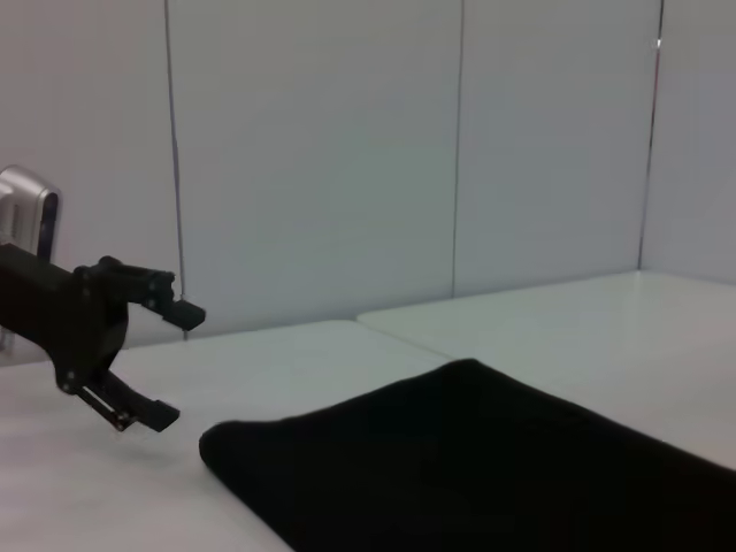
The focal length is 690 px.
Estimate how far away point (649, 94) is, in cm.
112.9
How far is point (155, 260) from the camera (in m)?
0.78
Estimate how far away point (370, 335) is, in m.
0.82
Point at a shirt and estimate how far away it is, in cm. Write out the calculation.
Pixel: (483, 472)
Opposite edges: (200, 455), (696, 455)
Span in the image = 696 − 200 = 496 px
Actual span ≈ 34.7 cm
Distance = focal length × actual span / span in the image = 690 × 34.7 / 496 = 48.3 cm
